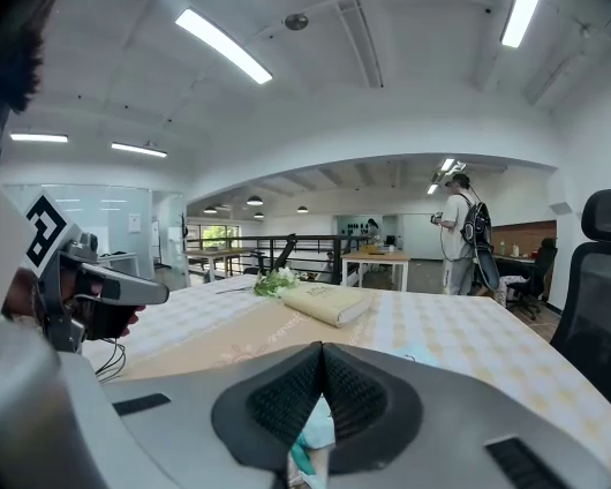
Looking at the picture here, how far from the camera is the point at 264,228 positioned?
5909mm

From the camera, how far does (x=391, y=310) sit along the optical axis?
1.510 feet

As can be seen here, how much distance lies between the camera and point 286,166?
3079 mm

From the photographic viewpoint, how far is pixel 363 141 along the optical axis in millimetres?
2418

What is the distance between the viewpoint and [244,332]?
14.57 inches

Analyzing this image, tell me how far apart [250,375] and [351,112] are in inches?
132.89

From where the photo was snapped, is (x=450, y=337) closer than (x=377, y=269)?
Yes

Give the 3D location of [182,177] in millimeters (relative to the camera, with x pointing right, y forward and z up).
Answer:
(-3596, 4459, 1995)

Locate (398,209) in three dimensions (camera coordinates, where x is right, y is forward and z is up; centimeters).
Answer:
(274.4, 473.4, 108.5)

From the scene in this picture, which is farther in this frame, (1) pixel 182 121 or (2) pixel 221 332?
(1) pixel 182 121

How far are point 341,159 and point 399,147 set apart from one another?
0.897m

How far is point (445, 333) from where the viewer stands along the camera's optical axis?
11.66 inches

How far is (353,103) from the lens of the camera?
2.427 metres

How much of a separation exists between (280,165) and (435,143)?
258.8 cm

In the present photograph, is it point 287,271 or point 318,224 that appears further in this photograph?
point 318,224

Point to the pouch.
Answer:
[316,437]

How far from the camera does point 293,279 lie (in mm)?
644

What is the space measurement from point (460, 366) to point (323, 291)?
0.408 m
